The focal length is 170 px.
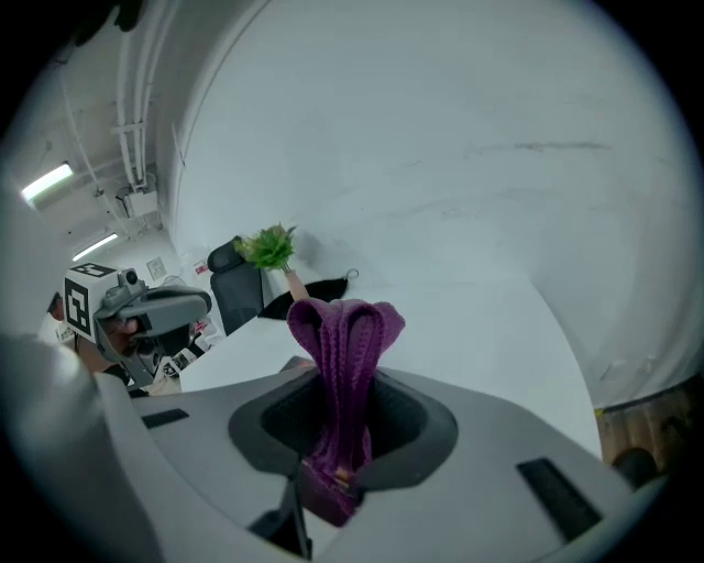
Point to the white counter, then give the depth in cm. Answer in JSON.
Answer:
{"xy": [462, 320], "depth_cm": 28.3}

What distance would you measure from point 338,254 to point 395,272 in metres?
0.206

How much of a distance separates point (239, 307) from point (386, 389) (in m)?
1.116

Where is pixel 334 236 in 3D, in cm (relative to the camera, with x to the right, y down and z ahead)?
(-5.5, -15.2, 54.2)

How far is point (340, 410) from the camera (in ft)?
0.263

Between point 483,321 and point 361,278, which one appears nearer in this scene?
point 483,321

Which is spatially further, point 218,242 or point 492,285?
point 218,242

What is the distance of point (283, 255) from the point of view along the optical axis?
456 millimetres

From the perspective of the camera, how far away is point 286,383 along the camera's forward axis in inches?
3.04

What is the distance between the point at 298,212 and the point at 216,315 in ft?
4.638

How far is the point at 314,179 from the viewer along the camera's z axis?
47.6 centimetres

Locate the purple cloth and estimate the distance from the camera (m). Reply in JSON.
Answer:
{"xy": [349, 335], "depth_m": 0.090}

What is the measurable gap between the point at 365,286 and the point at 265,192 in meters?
0.566

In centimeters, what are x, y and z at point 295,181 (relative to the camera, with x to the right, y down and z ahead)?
(-19.5, -35.0, 51.2)

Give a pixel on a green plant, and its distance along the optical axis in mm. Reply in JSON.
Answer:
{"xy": [266, 247], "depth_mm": 465}

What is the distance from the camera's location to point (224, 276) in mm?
927

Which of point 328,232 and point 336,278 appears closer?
point 328,232

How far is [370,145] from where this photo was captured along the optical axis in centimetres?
35.1

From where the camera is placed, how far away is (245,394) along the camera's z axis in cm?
6.1

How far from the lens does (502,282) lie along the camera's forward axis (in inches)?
13.00
